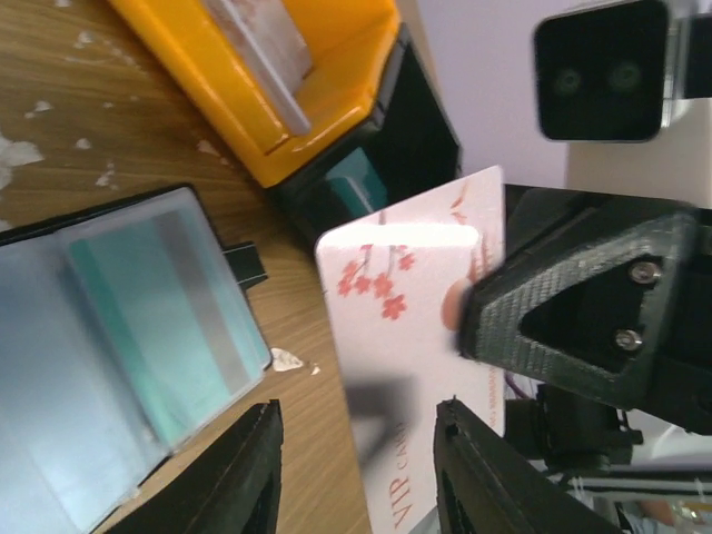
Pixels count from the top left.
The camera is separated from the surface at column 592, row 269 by 0.114 meters.
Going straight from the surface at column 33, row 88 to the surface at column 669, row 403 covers 0.248 meters.
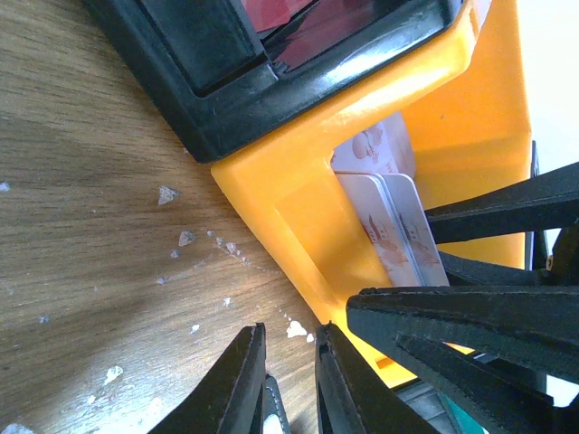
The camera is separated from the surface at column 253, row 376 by 0.077 meters.
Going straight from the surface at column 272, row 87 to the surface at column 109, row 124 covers 0.050 meters.
